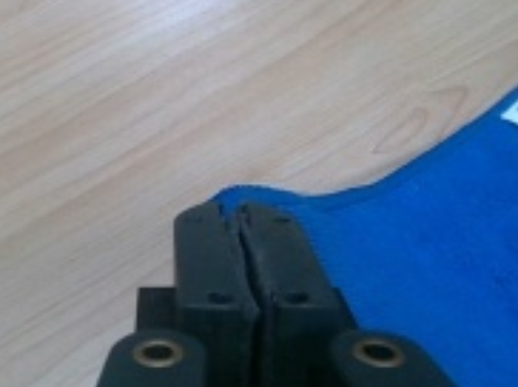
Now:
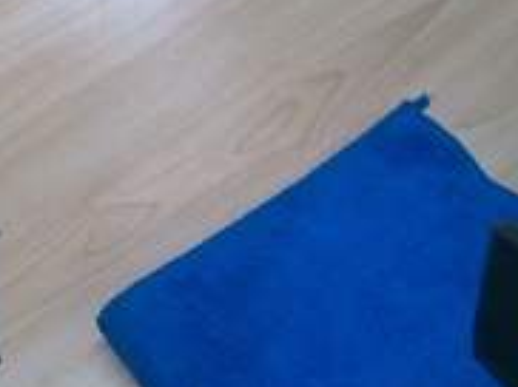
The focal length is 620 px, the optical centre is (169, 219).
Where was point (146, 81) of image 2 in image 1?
[291, 82]
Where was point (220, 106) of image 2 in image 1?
[359, 110]
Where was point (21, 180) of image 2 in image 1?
[184, 163]
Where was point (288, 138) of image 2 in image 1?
[422, 142]
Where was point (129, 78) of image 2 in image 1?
[275, 78]
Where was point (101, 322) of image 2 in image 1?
hidden
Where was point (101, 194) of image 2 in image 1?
[256, 181]
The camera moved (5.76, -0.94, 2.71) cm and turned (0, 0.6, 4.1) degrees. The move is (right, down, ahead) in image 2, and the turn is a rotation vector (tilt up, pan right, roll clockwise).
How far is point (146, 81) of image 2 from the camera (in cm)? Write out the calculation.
Same point in image 1: (291, 82)
Lens distortion: small
Corrected for the turn = (291, 82) rotated by (0, -0.6, -4.1) degrees = (274, 74)
Parallax in x = 274 - 146 = 128 px
Pixels from centre = 274 - 169 = 105 px
Depth = (focal length · move right - pixels from centre · move ahead) / parallax = (620 · 5.76 - 105 · 2.71) / 128 = (3571.2 - 284.55) / 128 = 3286.65 / 128 = 25.7 cm
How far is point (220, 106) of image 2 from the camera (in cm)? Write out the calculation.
Same point in image 1: (359, 110)
Lens distortion: small
Corrected for the turn = (359, 110) rotated by (0, -0.6, -4.1) degrees = (344, 97)
Parallax in x = 344 - 220 = 124 px
Pixels from centre = 344 - 169 = 175 px
Depth = (focal length · move right - pixels from centre · move ahead) / parallax = (620 · 5.76 - 175 · 2.71) / 124 = (3571.2 - 474.25) / 124 = 3096.95 / 124 = 25.0 cm
